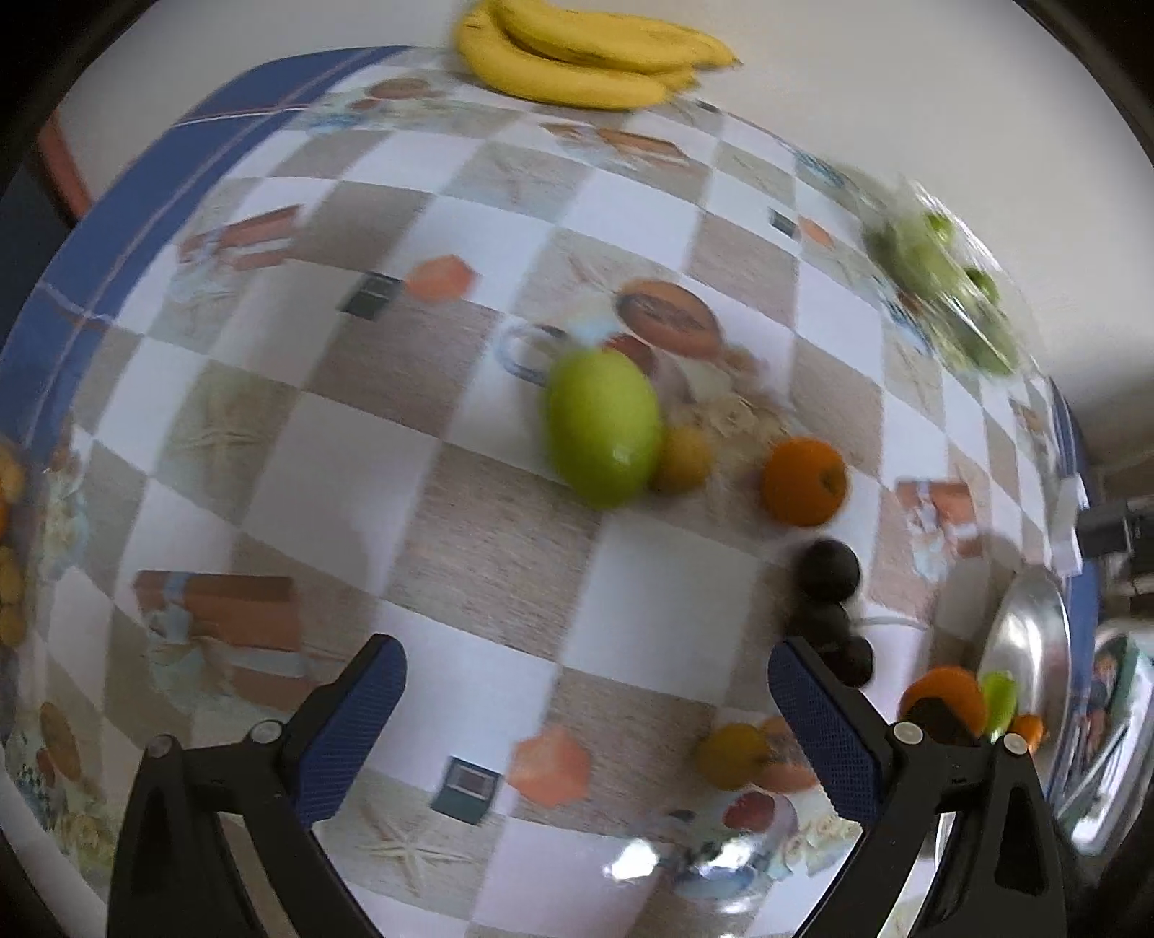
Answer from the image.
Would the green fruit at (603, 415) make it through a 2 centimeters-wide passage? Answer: no
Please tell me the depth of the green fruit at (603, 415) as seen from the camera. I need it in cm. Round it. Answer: approximately 13 centimeters
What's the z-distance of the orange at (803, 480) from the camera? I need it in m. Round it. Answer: approximately 0.15 meters
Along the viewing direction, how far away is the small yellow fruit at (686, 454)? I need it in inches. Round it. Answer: approximately 6 inches
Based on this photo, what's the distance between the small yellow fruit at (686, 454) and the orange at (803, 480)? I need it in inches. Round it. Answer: approximately 2 inches
